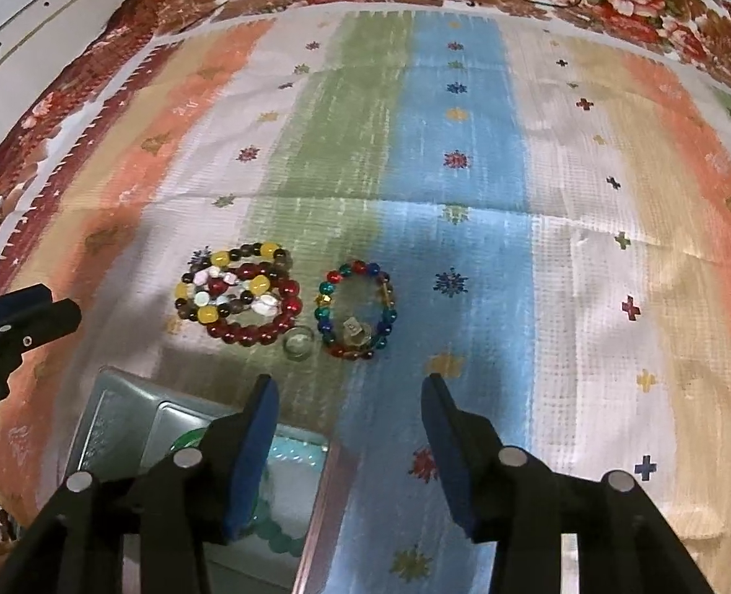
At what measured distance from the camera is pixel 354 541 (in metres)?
0.179

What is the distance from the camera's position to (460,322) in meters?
0.237

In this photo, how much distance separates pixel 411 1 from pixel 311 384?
0.598 m

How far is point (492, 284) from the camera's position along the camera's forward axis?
24.6cm

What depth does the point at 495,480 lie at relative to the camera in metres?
0.074

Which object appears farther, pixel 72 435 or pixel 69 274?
pixel 69 274

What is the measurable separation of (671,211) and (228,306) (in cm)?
38.0

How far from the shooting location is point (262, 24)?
485 mm

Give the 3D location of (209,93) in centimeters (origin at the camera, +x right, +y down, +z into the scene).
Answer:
(-19.2, -25.3, 39.7)

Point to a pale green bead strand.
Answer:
(283, 536)

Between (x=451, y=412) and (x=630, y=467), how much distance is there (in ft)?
0.578

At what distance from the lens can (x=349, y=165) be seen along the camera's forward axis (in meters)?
0.309

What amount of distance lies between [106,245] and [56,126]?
420 mm

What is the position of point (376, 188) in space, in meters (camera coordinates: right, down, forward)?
(0.009, -0.086, 0.294)

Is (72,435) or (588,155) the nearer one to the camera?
(72,435)

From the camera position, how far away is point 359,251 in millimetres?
270

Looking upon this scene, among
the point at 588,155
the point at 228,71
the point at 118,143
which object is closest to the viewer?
the point at 588,155

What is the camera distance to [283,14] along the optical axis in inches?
19.49
